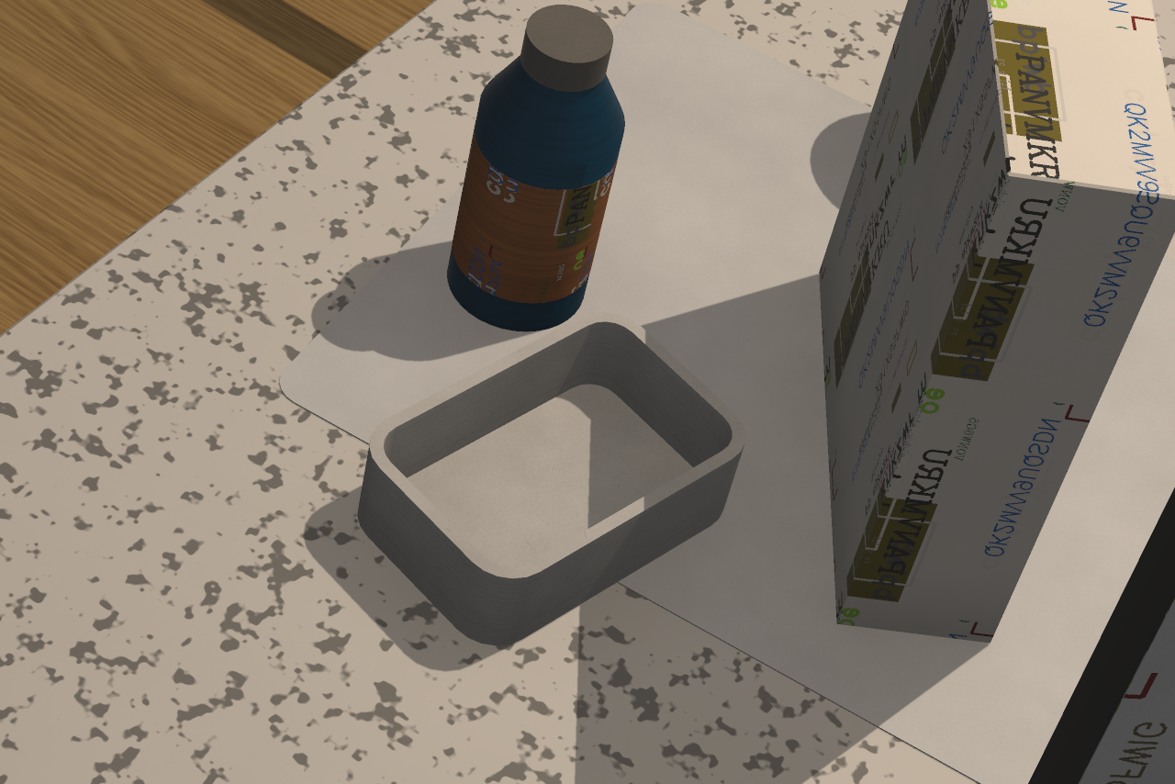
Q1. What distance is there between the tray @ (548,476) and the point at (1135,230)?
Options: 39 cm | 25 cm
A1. 25 cm

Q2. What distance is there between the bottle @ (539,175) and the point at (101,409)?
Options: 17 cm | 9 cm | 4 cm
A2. 17 cm

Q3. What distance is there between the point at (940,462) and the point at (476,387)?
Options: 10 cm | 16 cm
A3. 16 cm

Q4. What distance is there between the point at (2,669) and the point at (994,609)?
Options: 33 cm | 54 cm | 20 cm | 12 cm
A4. 33 cm

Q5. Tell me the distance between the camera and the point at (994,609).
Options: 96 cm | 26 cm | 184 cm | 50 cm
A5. 96 cm

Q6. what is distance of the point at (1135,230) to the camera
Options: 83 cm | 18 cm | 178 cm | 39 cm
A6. 83 cm

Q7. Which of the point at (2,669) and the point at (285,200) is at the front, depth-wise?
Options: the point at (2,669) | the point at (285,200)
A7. the point at (2,669)

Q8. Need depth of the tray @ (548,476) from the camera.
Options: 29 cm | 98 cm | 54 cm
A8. 98 cm

